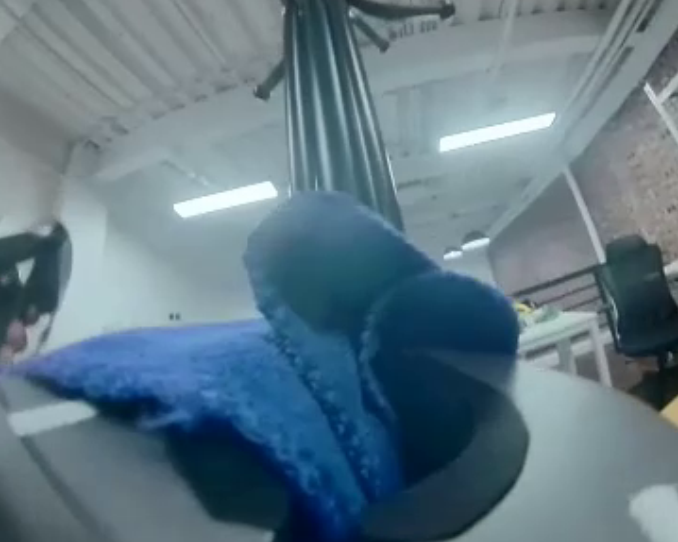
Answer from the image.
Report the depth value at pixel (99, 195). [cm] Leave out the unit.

271.6

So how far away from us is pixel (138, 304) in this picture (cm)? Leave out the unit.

339.9

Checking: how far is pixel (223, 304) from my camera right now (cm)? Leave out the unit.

514.6

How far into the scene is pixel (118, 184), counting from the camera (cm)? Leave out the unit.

304.0

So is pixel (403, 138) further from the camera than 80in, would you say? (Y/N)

Y

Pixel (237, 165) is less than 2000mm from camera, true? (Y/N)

N

